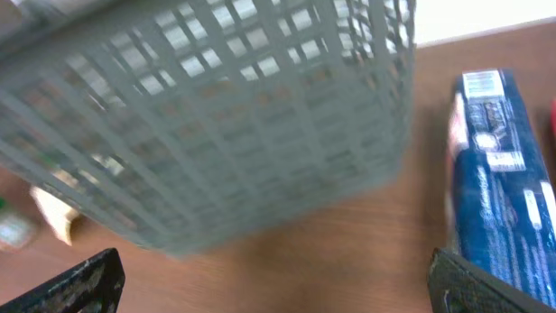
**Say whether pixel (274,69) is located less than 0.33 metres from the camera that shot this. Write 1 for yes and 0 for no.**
1

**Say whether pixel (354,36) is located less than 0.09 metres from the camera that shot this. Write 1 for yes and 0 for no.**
0

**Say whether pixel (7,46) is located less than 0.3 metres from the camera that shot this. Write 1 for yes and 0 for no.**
1

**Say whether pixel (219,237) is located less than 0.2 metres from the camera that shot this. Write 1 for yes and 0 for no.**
0

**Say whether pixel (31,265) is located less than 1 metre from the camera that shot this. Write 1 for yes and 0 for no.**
1

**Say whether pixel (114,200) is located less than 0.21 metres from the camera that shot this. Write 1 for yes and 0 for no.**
0

